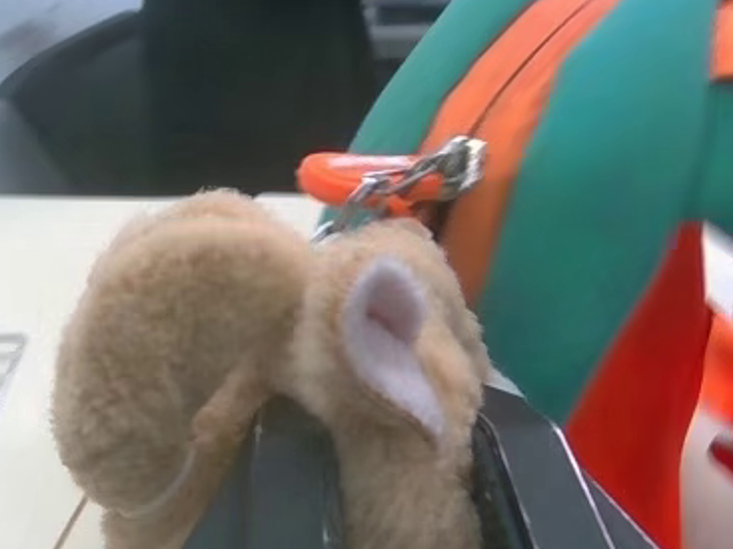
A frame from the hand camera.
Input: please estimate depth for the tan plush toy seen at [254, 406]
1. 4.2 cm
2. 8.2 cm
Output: 2
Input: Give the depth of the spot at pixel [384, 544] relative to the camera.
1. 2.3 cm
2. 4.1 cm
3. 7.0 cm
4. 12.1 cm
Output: 3
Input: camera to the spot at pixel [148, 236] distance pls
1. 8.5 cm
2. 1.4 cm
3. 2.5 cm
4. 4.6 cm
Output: 1
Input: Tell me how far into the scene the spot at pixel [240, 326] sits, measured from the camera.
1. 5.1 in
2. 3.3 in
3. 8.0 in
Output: 2
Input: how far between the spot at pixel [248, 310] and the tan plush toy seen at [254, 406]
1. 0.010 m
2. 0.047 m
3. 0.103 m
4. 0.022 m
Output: 1
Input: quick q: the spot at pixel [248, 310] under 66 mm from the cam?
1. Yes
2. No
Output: 2
